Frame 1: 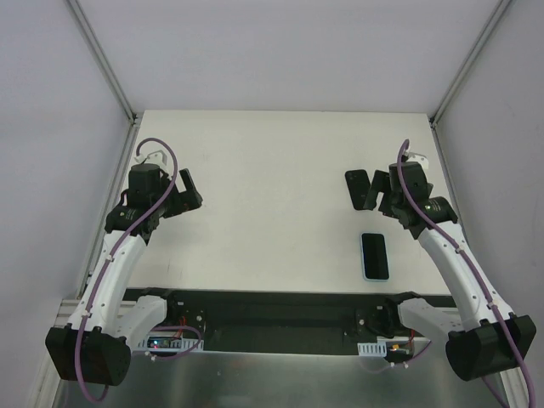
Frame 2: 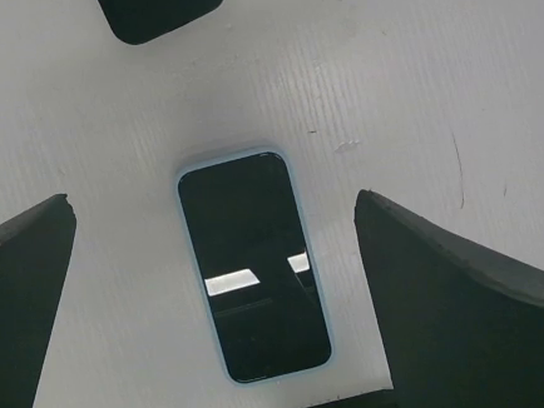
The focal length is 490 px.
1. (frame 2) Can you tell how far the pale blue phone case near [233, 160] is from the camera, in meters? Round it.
0.30 m
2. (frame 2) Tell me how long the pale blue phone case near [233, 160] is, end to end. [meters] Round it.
0.14 m
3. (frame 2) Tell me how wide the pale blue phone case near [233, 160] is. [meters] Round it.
0.07 m
